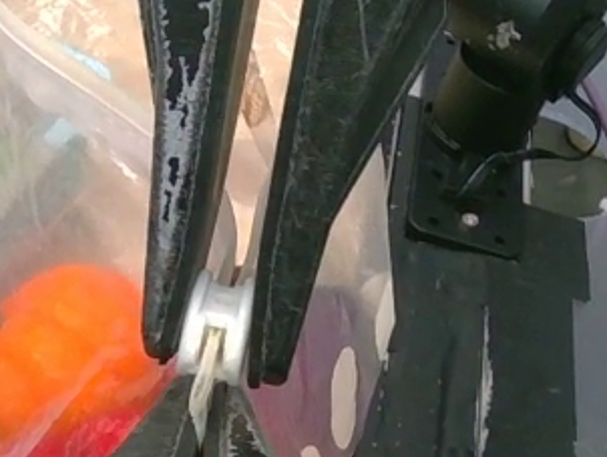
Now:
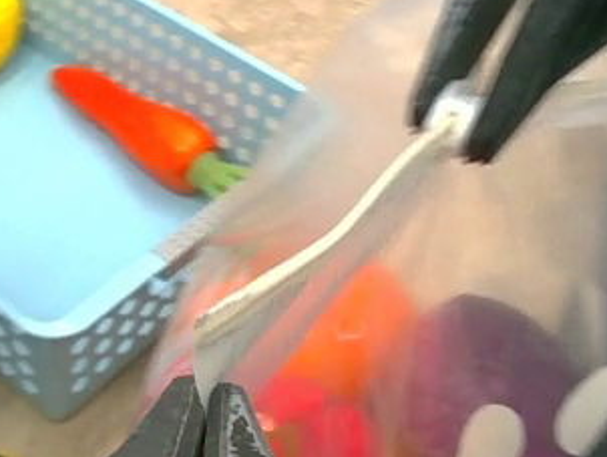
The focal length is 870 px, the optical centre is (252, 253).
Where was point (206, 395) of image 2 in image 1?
on the gripper
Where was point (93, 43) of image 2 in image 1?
out of view
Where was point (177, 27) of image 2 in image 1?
out of view
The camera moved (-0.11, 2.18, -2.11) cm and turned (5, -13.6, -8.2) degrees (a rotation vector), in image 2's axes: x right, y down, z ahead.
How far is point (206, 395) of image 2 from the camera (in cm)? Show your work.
Same point in image 1: it moves with the camera, so can't triangulate
Depth: about 13.3 cm
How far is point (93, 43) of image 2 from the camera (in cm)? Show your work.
Same point in image 1: out of view, so can't triangulate
Depth: about 55.0 cm
